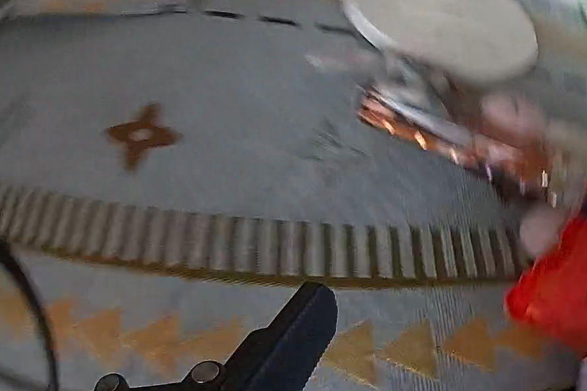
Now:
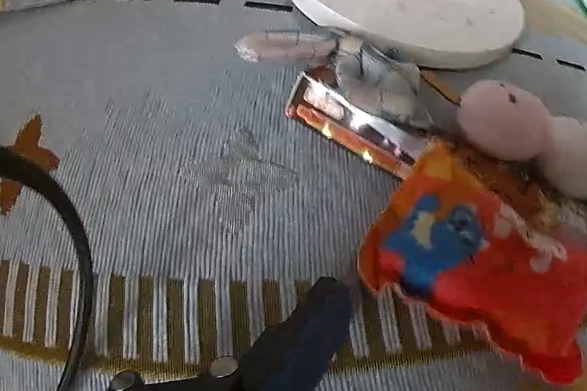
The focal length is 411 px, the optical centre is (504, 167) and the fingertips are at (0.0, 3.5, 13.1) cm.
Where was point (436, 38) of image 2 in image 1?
[466, 59]
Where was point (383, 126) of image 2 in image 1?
[430, 124]
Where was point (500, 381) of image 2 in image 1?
[503, 306]
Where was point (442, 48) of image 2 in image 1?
[471, 67]
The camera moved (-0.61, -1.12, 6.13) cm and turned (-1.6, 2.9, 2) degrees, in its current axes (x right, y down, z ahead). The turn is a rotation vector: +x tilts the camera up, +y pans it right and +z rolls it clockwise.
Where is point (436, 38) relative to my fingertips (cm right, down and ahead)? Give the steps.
In image 1: (466, 59)
Lens distortion: too large to triangulate
Depth: about 19.1 cm
Right of the camera: about -3.3 cm
Down from the camera: about -6.3 cm
From the fingertips = (right, down, depth) - fingertips = (-3.3, -6.3, 19.1) - (0.0, 3.5, 13.1) = (-3.3, -9.8, 6.0) cm
Between the fingers? no
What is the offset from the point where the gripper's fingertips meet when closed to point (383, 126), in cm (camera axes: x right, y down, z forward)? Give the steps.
In image 1: (430, 124)
Lens distortion: too large to triangulate
Depth: about 13.6 cm
Right of the camera = (x - centre x) * depth / focal length = (383 - 504) * 13.6 / 411 = -4.0 cm
Down from the camera = (y - centre y) * depth / focal length = (126 - 167) * 13.6 / 411 = -1.4 cm
From the fingertips = (right, down, depth) - fingertips = (-4.0, -1.4, 13.6) - (0.0, 3.5, 13.1) = (-4.0, -4.9, 0.5) cm
Between the fingers? no
